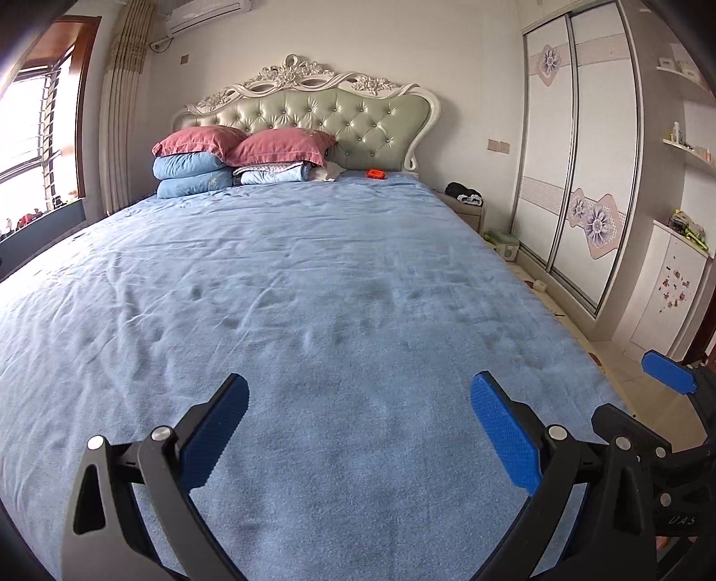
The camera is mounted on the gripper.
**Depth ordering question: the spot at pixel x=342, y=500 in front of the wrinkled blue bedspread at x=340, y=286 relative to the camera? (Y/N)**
Y

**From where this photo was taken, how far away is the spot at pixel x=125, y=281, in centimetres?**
38.3 centimetres

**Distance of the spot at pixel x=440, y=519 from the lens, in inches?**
4.8 inches

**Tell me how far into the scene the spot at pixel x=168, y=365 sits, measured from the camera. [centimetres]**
22.7 centimetres

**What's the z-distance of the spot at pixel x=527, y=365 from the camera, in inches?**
9.8 inches

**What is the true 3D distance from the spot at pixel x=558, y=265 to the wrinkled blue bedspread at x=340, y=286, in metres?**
1.691 metres

